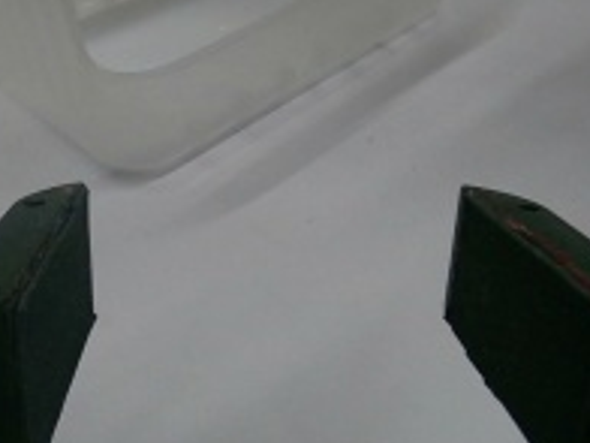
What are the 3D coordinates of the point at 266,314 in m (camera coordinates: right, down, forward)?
(-0.010, 0.029, 0.208)

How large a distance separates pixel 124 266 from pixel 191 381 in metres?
0.05

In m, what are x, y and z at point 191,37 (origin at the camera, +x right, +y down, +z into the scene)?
(-0.051, -0.090, 0.315)

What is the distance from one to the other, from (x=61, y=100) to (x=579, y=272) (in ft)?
0.66

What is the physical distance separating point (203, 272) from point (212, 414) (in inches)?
1.99

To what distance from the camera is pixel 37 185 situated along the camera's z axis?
238 mm

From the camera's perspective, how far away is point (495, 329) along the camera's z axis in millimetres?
95

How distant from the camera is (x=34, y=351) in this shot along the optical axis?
7.3cm

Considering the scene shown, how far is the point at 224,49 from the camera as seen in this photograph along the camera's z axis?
0.747 ft

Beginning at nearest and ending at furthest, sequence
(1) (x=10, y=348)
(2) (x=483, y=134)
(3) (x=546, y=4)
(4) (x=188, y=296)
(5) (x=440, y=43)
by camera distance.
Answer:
(1) (x=10, y=348) < (4) (x=188, y=296) < (2) (x=483, y=134) < (5) (x=440, y=43) < (3) (x=546, y=4)

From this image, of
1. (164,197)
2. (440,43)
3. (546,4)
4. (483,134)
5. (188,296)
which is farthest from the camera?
(546,4)

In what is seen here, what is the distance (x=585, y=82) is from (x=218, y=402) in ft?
0.77

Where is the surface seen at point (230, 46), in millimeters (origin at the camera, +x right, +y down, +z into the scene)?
(-23, -62, 230)

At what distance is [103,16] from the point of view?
0.32m

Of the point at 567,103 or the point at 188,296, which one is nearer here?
the point at 188,296

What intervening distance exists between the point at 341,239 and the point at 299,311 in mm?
36

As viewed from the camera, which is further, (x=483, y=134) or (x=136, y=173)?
(x=483, y=134)

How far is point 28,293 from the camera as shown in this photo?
0.07 metres

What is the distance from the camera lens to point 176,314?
0.20m

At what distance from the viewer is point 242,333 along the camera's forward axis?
0.20m

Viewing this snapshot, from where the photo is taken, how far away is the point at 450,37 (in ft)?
1.10

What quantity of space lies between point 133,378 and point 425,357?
3.43 inches

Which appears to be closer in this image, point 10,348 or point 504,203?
point 10,348
